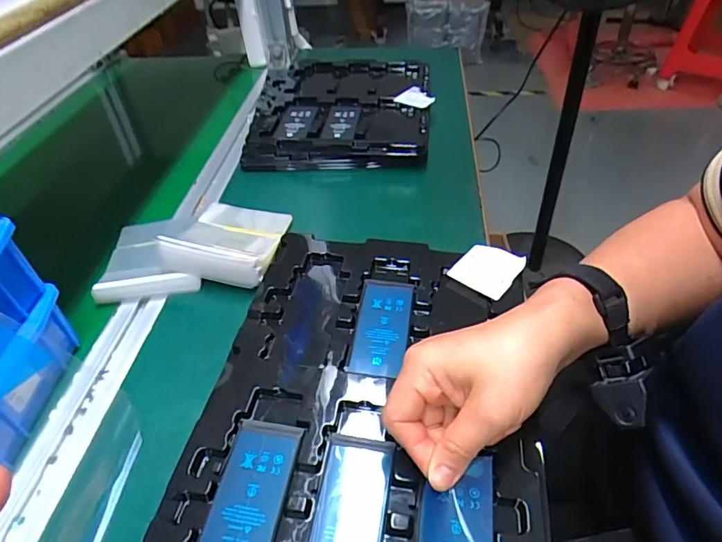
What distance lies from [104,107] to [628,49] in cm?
232.5

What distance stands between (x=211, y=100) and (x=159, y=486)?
76.9 centimetres

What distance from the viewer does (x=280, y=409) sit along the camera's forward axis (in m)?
0.33

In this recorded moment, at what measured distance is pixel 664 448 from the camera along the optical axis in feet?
0.96

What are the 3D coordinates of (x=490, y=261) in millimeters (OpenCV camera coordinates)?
(121, -9, 445)

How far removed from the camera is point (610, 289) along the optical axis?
303 mm

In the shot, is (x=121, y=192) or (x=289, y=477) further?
(x=121, y=192)

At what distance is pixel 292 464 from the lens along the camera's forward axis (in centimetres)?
30.4

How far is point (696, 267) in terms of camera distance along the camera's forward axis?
1.091 ft

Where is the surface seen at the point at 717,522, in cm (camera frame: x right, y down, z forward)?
(18.4, 13.0, 24.4)

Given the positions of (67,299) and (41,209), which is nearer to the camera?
(41,209)

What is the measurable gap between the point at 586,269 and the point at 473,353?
0.10m

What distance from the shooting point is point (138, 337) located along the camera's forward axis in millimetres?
408

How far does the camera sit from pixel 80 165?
1.00m

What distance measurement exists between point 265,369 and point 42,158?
0.91 m

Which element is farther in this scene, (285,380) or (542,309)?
(285,380)

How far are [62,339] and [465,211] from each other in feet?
1.31

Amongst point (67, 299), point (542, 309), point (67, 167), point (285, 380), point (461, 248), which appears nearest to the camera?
point (542, 309)

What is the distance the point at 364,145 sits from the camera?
0.57 m

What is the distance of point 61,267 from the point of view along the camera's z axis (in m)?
1.14

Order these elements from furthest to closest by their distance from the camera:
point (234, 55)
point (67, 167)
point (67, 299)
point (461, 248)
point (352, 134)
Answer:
point (67, 299) > point (67, 167) > point (234, 55) > point (352, 134) > point (461, 248)

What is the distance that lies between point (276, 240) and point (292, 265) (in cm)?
4.0

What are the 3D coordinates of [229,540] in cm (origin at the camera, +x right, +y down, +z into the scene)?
(-7.6, 15.6, 27.3)
